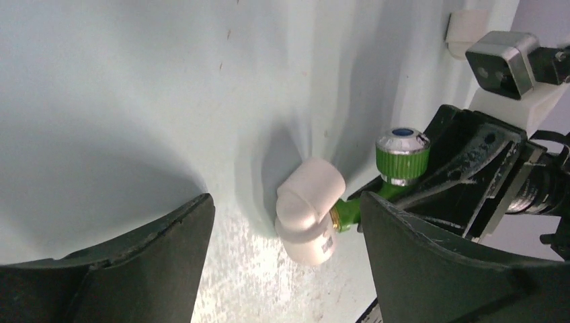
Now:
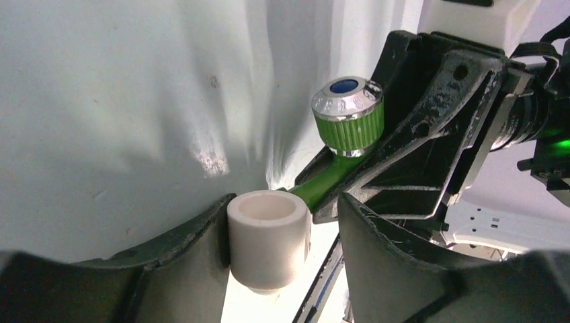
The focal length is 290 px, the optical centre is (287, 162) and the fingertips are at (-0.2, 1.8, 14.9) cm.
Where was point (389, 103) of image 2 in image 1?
[433, 153]
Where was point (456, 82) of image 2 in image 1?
[485, 145]
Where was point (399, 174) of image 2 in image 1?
[433, 208]
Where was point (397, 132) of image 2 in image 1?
[436, 175]
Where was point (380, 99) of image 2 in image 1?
[427, 146]
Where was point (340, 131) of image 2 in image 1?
[394, 162]
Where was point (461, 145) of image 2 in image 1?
[485, 193]
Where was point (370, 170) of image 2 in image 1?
[410, 198]
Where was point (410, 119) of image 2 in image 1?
[447, 166]
